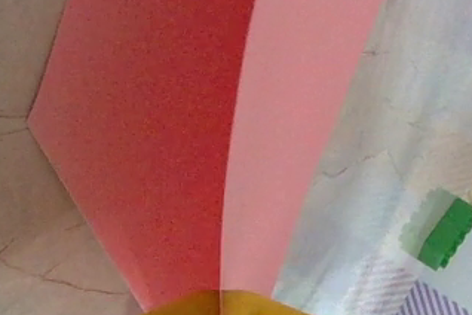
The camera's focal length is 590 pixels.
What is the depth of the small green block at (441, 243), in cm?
54.3
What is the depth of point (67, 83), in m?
0.082
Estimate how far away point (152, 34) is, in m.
0.077
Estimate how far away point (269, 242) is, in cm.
17.5
